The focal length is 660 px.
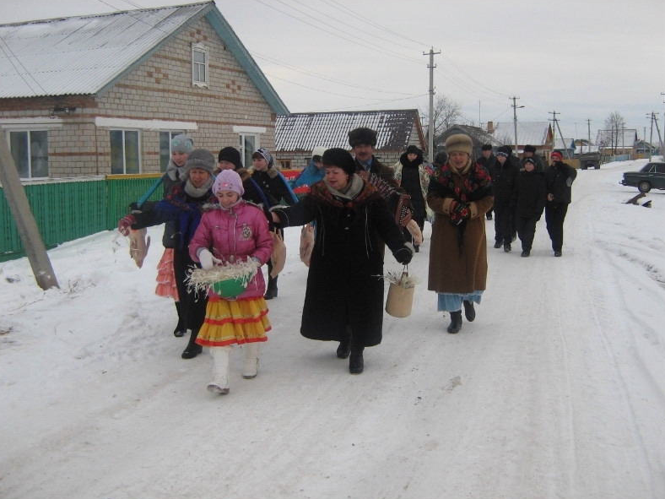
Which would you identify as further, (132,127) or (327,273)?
(132,127)

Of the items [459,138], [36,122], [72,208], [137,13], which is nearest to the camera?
[459,138]

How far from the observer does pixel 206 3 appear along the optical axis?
19770 mm

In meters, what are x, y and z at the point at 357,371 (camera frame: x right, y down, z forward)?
(0.20, 0.98, 5.30)

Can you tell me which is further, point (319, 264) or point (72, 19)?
point (72, 19)

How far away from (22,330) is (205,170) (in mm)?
2358

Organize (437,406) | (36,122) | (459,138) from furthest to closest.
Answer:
1. (36,122)
2. (459,138)
3. (437,406)

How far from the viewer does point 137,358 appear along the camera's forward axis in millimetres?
5596

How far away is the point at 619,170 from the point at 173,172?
62638 mm

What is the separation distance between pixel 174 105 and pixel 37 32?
19.2 feet

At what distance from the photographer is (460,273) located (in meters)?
6.48

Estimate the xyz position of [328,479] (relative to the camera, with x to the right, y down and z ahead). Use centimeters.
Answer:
(-2, 124, 359)

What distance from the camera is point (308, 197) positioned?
5285mm

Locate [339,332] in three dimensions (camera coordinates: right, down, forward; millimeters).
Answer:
(58, 673, 5397)

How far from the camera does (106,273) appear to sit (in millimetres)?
8281

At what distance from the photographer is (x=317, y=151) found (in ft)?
27.0

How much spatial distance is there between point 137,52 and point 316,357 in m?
13.9

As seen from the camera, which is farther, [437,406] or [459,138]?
[459,138]

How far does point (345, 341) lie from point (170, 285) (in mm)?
1829

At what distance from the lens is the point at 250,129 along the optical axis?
896 inches

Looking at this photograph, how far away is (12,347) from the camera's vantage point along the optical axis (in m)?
5.59

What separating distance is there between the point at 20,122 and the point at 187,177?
13.7 meters

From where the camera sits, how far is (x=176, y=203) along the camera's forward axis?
17.9 ft
